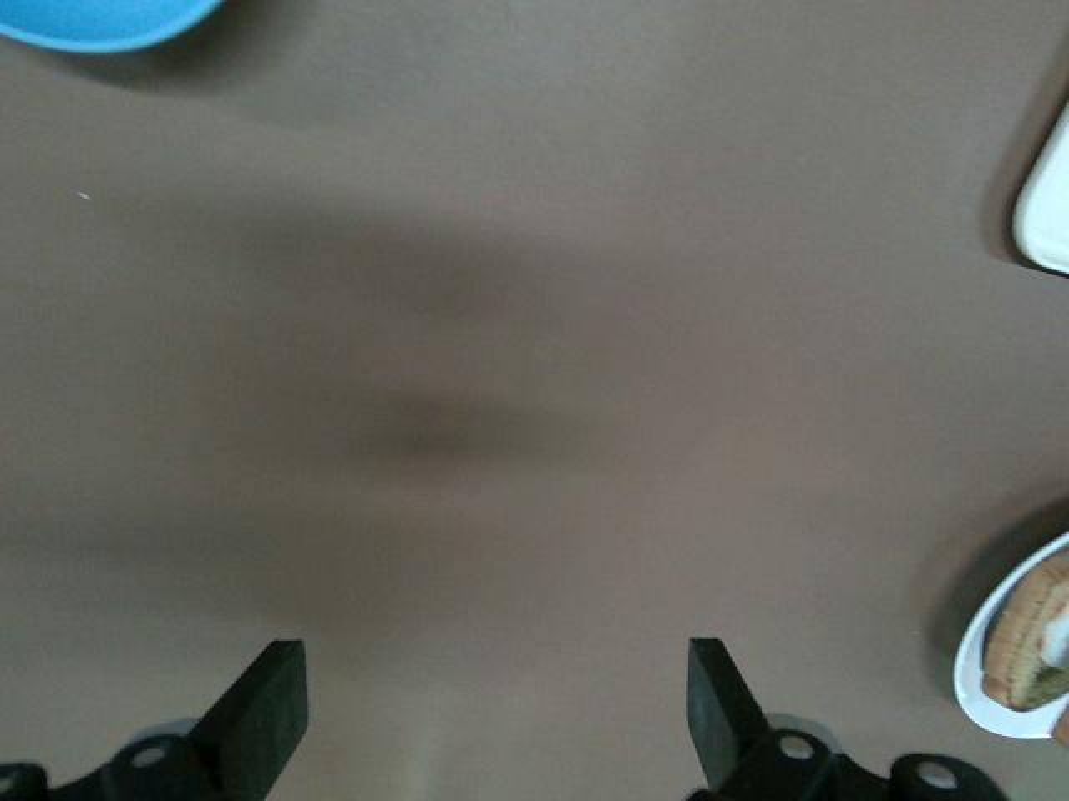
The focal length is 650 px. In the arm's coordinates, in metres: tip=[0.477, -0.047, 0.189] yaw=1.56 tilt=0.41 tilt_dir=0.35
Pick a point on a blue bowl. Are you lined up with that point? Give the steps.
Blue bowl: at (97, 25)
Where the gripper would land: (462, 362)
Gap right in the picture ≈ -0.119 m
Gap up in the picture ≈ 0.150 m
Picture right, in the arm's axes = (cos(yaw), sin(yaw)) = (cos(1.56), sin(1.56)) = (0.011, 1.000)
Picture up, in the arm's axes = (-sin(yaw), cos(yaw)) = (-1.000, 0.011)
Move = gap right × picture right + gap up × picture up = -0.119 × (0.011, 1.000) + 0.150 × (-1.000, 0.011) = (-0.151, -0.117) m
Goal = tip + move = (0.477, -0.047) + (-0.151, -0.117) = (0.326, -0.164) m
Length of the move = √((-0.151)² + (-0.117)²) = 0.191 m
Lined up (within 0.02 m)? 0.191 ≥ 0.02, so no
